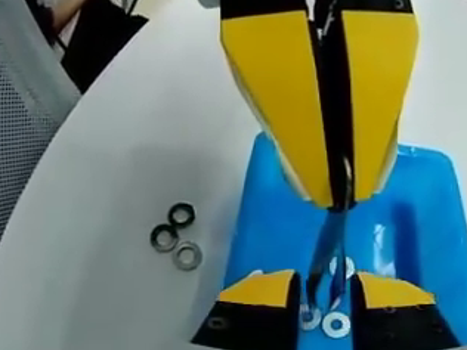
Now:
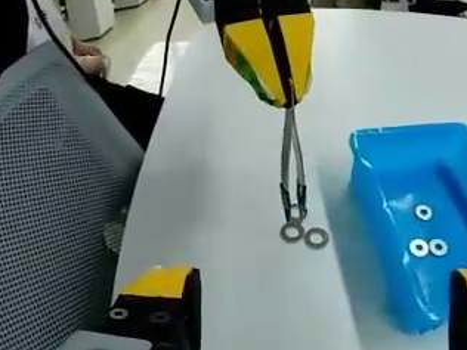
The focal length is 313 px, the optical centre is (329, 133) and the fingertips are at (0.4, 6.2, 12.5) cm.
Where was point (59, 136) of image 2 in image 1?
out of view
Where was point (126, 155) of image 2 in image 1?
[60, 112]
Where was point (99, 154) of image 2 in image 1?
[28, 112]
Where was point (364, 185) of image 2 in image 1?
[265, 203]
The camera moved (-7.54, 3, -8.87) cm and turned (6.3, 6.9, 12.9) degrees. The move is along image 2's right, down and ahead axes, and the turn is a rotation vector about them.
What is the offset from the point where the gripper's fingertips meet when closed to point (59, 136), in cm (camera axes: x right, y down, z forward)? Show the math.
Same point in image 1: out of view, so can't triangulate
Estimated depth ≈ 19.8 cm
Right of the camera ≈ -23.6 cm
Down from the camera ≈ 0.3 cm
From the fingertips = (right, down, depth) − fingertips = (-23.6, 0.3, 19.8) − (0.4, 6.2, 12.5) = (-24.0, -5.9, 7.3) cm
If I closed now, would that point be between the fingertips? no
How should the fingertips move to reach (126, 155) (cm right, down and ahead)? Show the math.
Same point in image 1: (60, 112)
Lens distortion: too large to triangulate
Estimated depth ≈ 27.8 cm
Right of the camera ≈ -21.3 cm
Down from the camera ≈ 2.4 cm
From the fingertips = (right, down, depth) − fingertips = (-21.3, 2.4, 27.8) − (0.4, 6.2, 12.5) = (-21.7, -3.8, 15.3) cm
If I closed now, would that point be between the fingertips? no
